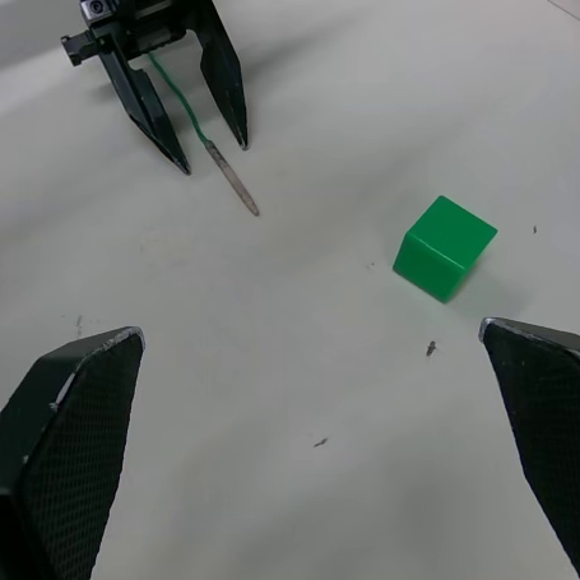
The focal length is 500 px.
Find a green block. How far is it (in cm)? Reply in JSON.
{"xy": [444, 247], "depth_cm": 20.3}
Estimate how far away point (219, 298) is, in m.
0.23
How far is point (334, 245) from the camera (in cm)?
23.9
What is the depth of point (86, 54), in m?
0.26
